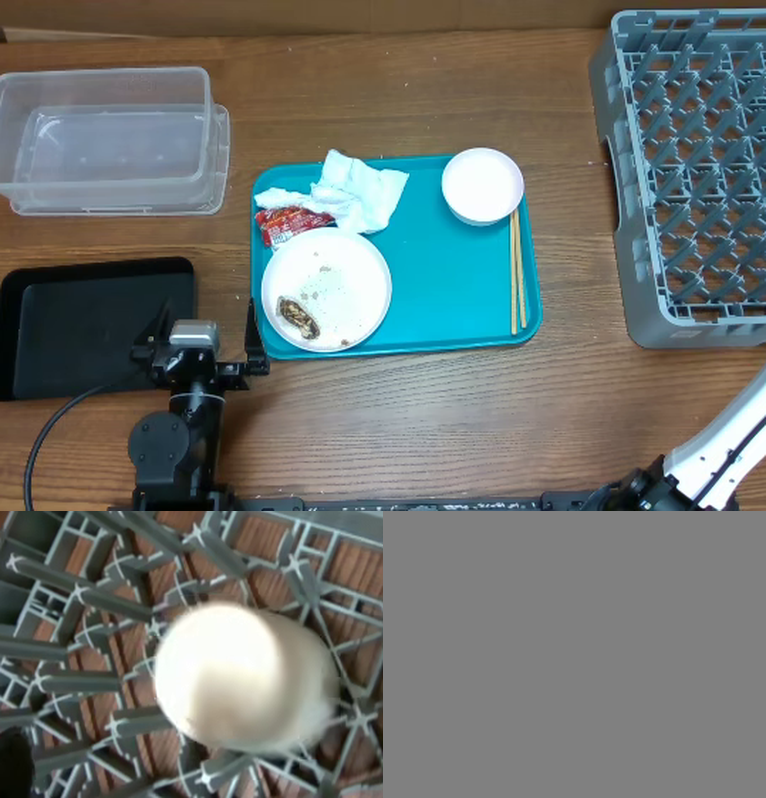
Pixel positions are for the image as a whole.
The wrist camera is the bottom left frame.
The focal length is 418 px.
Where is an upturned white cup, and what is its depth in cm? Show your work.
Pixel: (243, 681)
Edges: (235, 751), (257, 608)
Size in pixels = √((257 - 235)² + (751 - 608)²) = 145 px
Real size ≈ 5.9 cm
Distance = focal length × real size / size in pixels = 418 × 5.9 / 145 = 17.0 cm
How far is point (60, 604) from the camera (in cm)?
32.4
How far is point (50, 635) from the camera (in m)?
0.324
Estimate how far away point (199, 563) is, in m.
0.300
